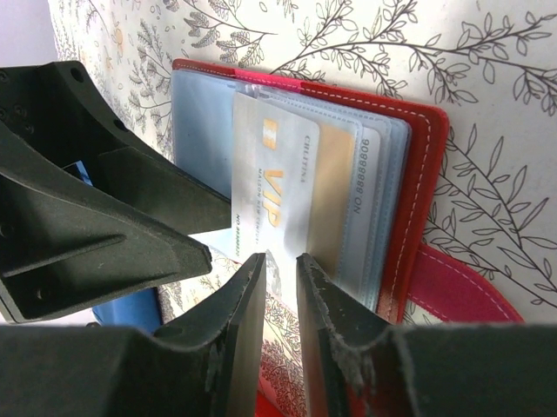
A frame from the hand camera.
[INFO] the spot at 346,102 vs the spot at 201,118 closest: spot at 346,102
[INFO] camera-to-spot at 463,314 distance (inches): 4.3
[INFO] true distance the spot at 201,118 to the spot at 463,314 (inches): 5.7
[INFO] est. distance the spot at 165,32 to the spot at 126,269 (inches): 5.7
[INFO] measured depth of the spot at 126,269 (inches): 5.9
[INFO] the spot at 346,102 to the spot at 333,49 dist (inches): 0.8
